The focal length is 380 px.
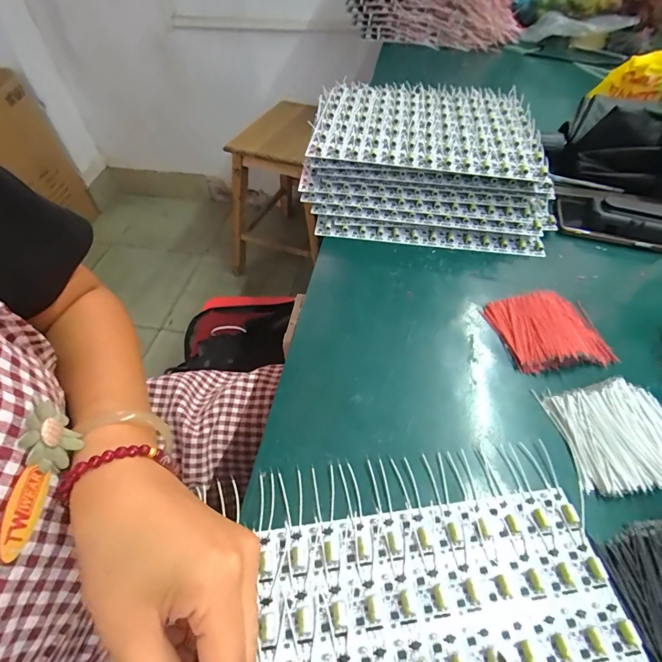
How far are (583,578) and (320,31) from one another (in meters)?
1.327

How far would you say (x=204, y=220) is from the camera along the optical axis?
1.650 metres

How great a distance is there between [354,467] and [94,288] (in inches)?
10.85

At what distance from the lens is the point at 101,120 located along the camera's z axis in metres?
1.530

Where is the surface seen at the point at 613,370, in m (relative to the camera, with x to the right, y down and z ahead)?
(0.272, 0.038, 0.366)

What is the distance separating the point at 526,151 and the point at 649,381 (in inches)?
11.85

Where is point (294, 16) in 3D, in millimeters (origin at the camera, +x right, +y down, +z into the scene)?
(-107, -911, 1097)

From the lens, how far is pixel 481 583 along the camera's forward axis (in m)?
0.257

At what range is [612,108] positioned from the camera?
1.735ft

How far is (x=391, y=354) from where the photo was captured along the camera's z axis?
376 millimetres

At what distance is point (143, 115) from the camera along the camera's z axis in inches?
60.30

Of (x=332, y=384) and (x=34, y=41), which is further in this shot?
(x=34, y=41)

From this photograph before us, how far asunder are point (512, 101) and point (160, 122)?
1.470m

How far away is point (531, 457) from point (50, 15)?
1.886 meters

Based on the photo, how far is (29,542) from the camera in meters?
0.181

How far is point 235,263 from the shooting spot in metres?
1.453

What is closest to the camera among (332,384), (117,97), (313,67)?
(332,384)

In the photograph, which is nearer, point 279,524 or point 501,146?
point 279,524

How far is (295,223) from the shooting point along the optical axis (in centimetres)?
173.2

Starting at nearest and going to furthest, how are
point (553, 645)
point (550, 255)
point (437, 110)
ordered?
point (553, 645) < point (550, 255) < point (437, 110)

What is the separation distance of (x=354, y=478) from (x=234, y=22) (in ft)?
4.816

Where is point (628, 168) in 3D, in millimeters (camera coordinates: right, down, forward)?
(406, -222, 518)

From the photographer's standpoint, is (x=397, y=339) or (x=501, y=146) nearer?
(x=397, y=339)
